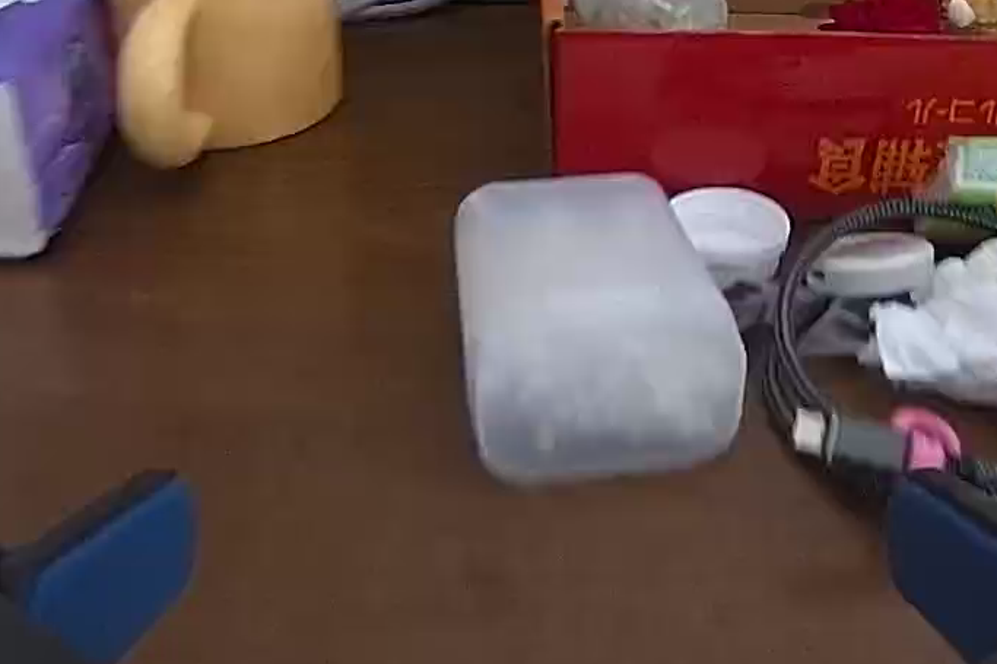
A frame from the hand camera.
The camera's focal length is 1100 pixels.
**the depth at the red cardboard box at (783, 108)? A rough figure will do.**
Roughly 35 cm

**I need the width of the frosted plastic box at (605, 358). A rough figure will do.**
Roughly 7 cm

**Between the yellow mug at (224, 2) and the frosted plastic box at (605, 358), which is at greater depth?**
The yellow mug

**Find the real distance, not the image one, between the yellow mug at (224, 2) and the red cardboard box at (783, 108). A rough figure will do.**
Roughly 21 cm

